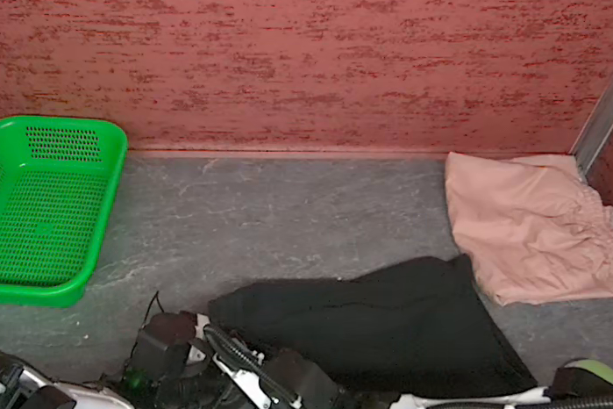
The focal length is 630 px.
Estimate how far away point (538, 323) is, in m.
1.013
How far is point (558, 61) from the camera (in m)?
1.107
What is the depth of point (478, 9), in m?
1.017
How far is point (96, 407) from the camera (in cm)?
64.3
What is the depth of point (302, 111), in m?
1.186
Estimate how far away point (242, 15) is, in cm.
102.3
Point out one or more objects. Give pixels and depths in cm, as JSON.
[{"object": "pink shorts", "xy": [538, 231], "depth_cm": 107.1}, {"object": "green plastic basket", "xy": [27, 214], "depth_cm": 113.6}]
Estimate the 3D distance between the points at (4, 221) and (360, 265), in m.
0.630
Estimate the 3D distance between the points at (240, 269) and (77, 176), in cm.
37.3
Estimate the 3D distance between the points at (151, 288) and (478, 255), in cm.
54.6
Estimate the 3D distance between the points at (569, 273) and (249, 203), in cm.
54.6
